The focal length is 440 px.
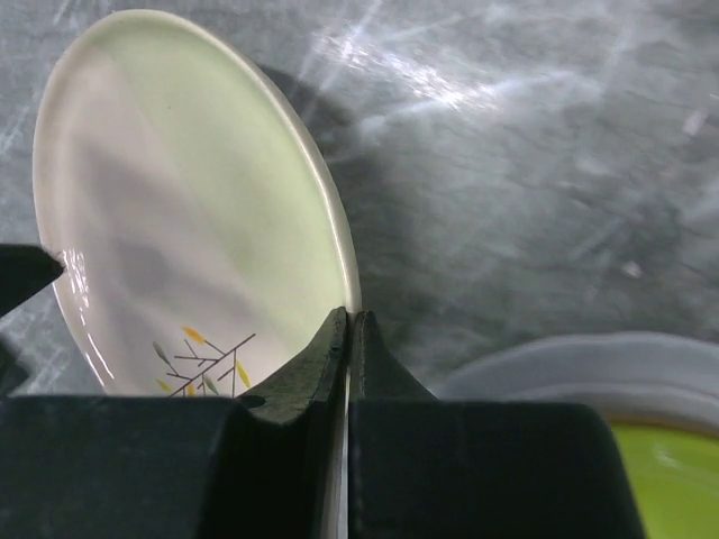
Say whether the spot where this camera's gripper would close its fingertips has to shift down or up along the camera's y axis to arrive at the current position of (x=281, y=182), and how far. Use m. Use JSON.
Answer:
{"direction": "up", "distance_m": 0.048}

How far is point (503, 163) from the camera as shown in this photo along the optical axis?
0.178 metres

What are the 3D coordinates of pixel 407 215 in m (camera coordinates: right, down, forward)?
(0.017, -0.023, 0.194)

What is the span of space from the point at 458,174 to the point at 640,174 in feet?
0.222

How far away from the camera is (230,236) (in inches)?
6.83

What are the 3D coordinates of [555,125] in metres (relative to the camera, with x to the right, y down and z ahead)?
(0.072, -0.055, 0.169)

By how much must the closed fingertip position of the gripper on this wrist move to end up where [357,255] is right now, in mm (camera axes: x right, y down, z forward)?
(1, -24, 56)

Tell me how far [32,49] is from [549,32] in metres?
0.259

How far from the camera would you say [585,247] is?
6.91 inches

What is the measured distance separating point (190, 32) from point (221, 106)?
0.089ft

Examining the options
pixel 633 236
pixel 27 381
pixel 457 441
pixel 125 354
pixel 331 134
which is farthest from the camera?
pixel 27 381

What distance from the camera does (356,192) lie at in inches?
7.82

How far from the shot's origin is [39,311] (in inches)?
10.99

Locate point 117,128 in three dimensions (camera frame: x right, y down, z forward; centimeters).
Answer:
(-10.9, -6.1, 19.1)

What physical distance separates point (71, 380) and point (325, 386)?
0.913ft

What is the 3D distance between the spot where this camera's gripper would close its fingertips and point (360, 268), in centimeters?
6.0

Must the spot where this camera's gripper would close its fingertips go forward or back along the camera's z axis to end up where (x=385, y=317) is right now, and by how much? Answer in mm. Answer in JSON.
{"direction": "forward", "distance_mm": 59}

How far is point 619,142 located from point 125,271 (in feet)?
0.734

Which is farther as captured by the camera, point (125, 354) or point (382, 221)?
point (125, 354)

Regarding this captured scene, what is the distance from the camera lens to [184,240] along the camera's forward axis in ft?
0.618

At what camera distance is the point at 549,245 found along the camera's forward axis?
0.179 metres

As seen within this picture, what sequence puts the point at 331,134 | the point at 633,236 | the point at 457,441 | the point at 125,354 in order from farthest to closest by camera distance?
1. the point at 125,354
2. the point at 331,134
3. the point at 633,236
4. the point at 457,441

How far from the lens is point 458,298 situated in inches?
7.71

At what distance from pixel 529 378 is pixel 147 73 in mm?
183

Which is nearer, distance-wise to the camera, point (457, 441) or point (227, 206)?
point (457, 441)

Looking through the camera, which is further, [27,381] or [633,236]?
[27,381]

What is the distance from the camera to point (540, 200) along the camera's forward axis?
0.579ft
